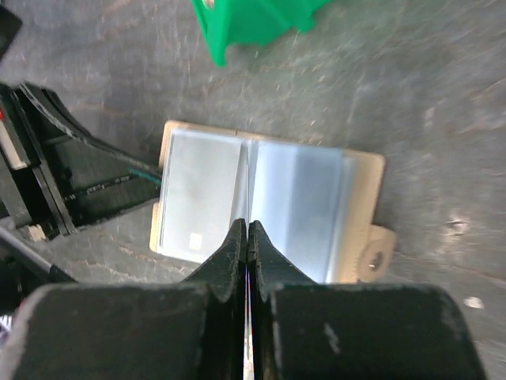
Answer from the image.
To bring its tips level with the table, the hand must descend 67mm.
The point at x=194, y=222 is 17mm above the table.
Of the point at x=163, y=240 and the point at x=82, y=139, the point at x=82, y=139 is higher.
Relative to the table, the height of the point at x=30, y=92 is 87mm.
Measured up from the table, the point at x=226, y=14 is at 63mm.
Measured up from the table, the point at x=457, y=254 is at 0mm.
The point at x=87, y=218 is 60mm above the table.
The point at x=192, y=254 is 16mm above the table.
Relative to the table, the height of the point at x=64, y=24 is 0mm.
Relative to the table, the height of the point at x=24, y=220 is 95mm.
